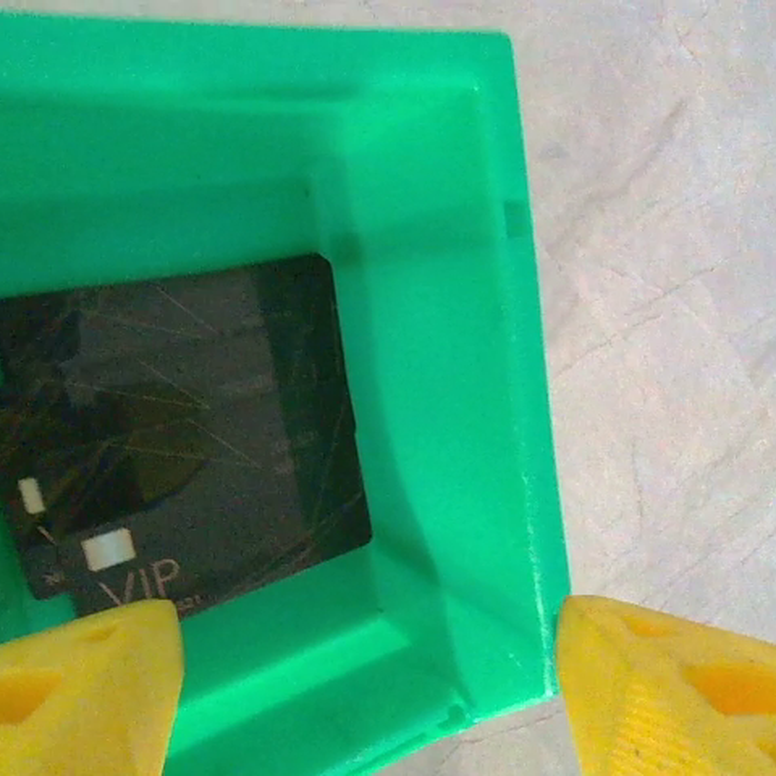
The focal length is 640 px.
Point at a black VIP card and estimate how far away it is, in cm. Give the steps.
Location: (165, 432)
Opposite edges: (142, 283), (192, 611)
Span in the image = √((192 − 142)² + (611 − 283)²) = 332 px
True span ≈ 8.9 cm
Distance from the camera = focal length × true span / span in the image = 640 × 8.9 / 332 = 17.2 cm
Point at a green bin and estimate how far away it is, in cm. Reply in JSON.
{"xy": [374, 637], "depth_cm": 19.6}
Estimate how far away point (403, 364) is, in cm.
16.5
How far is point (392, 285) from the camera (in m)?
0.160
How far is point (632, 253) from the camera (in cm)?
25.1
